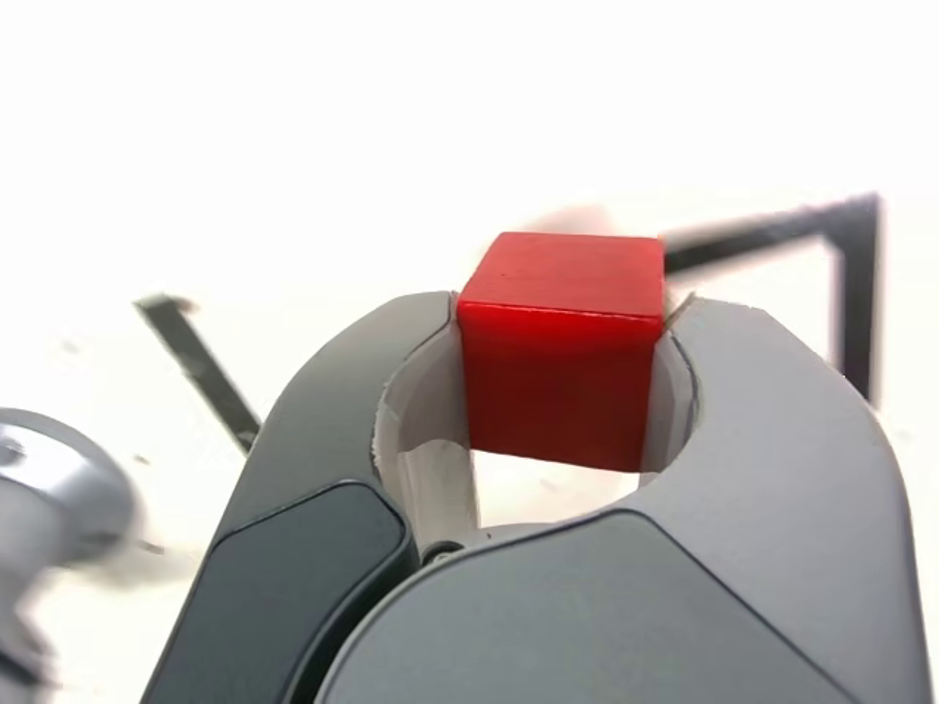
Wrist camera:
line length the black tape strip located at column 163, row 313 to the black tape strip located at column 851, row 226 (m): 0.271
